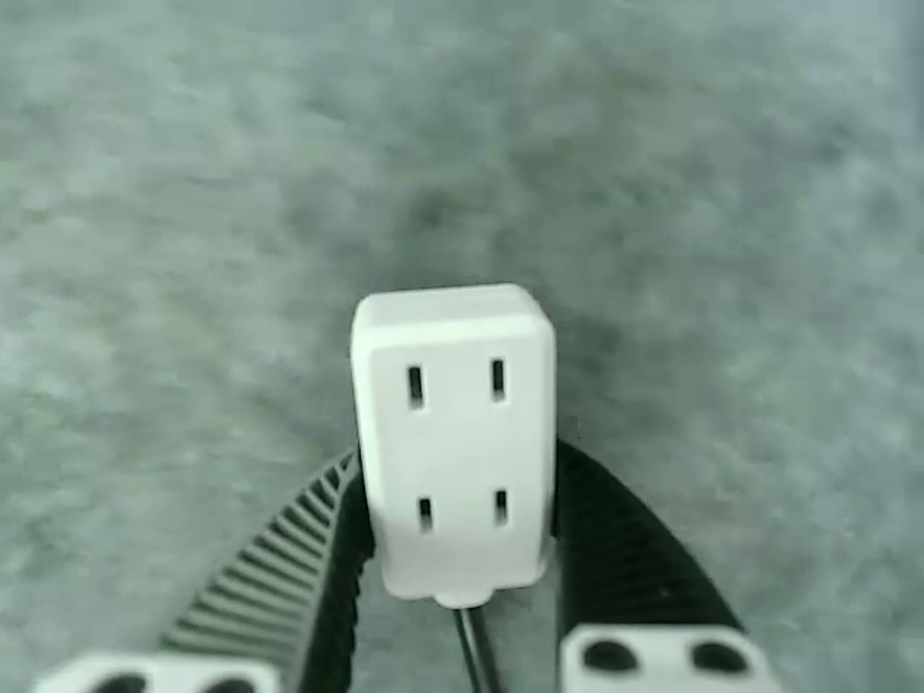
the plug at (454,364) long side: 0.05 meters
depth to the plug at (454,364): 0.09 meters
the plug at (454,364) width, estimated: 0.03 meters
